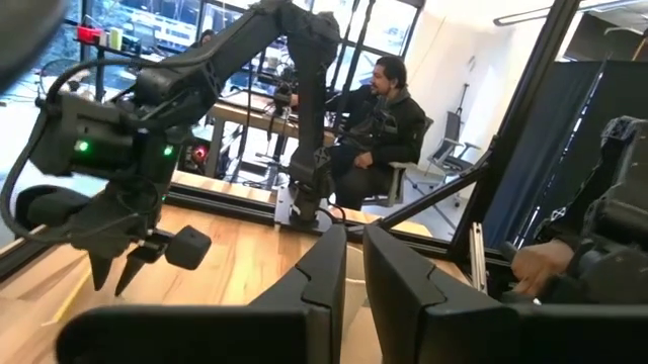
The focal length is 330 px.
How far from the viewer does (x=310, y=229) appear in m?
0.687

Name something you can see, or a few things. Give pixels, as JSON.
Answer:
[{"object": "chair", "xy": [423, 127]}]

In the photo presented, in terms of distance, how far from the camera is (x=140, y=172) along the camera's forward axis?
13.52 inches

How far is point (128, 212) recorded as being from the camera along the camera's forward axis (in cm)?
34.0

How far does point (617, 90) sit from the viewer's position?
2115 mm

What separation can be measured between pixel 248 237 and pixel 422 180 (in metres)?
4.044

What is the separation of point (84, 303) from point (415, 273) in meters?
0.457

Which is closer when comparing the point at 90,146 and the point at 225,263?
the point at 90,146

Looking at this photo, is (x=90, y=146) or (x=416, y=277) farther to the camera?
(x=90, y=146)

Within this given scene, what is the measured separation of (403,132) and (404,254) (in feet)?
6.107

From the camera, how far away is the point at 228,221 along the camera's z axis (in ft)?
2.156

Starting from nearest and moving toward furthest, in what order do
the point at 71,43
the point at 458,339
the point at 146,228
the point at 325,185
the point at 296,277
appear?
the point at 458,339
the point at 296,277
the point at 146,228
the point at 325,185
the point at 71,43

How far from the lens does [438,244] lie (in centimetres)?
78.3

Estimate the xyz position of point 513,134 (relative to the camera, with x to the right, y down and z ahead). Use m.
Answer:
(0.381, -0.103, 0.661)

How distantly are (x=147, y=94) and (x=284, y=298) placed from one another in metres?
0.339

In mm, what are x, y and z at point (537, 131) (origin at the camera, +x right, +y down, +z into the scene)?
(1707, -434, 2633)

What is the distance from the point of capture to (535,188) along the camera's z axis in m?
2.515

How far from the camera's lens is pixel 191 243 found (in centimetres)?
37.5
